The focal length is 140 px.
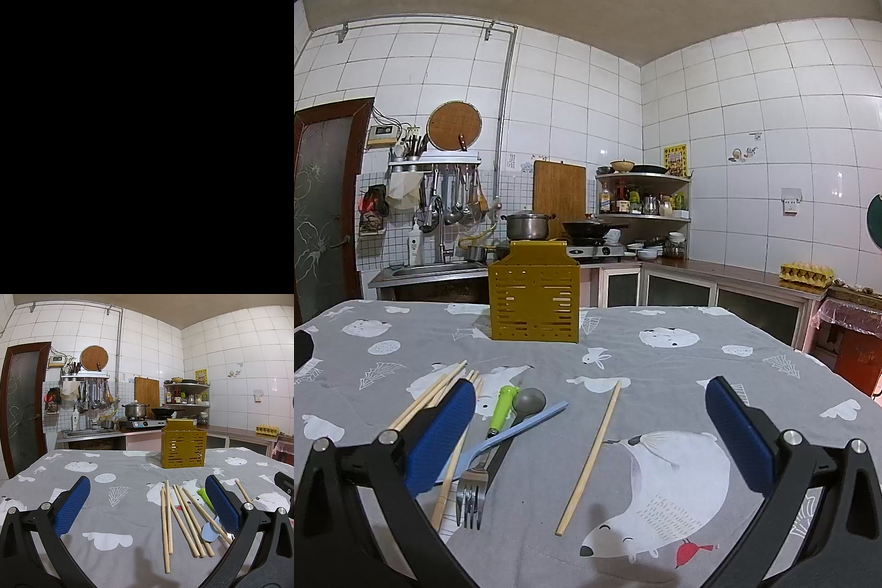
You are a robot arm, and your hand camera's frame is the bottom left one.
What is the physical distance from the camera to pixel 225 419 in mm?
1859

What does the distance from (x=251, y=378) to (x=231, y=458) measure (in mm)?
1652

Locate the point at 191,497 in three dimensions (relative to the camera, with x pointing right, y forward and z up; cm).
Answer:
(9.9, 28.3, -12.7)

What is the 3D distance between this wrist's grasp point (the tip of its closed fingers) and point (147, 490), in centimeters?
21.8

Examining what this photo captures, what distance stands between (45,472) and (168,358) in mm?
2423

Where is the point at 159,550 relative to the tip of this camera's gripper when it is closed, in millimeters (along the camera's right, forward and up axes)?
(19, 23, -125)

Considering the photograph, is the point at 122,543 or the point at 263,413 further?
the point at 263,413

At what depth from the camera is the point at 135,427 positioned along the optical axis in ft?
4.46

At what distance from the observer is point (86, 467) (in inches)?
17.20

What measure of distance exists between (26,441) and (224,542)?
6.021ft

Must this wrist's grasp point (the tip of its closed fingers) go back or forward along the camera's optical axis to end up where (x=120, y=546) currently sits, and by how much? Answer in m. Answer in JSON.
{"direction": "forward", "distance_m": 0.027}

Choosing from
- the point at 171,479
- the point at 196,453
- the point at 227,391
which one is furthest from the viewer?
the point at 227,391

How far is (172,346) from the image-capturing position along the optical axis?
2.12m

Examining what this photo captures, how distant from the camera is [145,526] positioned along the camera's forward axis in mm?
205

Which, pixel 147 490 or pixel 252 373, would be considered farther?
pixel 252 373

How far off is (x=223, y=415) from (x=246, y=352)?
1060 mm

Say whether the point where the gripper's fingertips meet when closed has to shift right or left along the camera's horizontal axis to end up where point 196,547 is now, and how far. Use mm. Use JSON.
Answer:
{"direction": "right", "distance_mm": 72}

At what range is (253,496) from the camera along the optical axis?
0.25m

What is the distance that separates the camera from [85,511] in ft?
0.75

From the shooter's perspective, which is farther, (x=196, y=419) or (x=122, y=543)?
(x=196, y=419)

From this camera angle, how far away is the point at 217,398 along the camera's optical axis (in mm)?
1913

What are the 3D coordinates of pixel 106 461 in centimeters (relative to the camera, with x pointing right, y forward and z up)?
(-15.4, 51.0, -7.8)

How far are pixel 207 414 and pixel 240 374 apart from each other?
2.772 ft

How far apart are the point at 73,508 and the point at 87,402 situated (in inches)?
60.98

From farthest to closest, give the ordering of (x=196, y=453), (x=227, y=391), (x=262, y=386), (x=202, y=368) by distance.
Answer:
(x=202, y=368), (x=227, y=391), (x=262, y=386), (x=196, y=453)

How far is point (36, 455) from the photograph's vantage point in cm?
126.0

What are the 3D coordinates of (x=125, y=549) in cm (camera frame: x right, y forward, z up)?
(-3.1, 15.5, -15.6)
